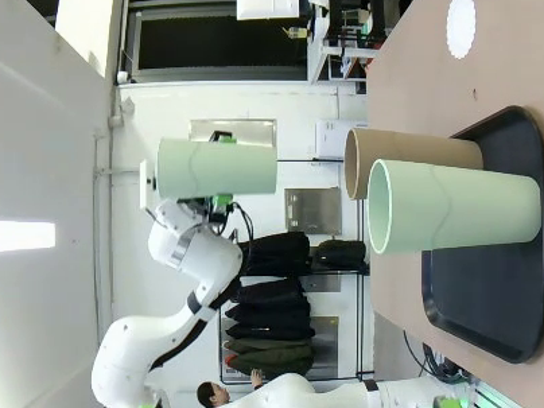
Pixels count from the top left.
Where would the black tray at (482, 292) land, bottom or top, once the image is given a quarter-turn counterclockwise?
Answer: Top.
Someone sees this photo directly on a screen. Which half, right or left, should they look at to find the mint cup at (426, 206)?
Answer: Right.
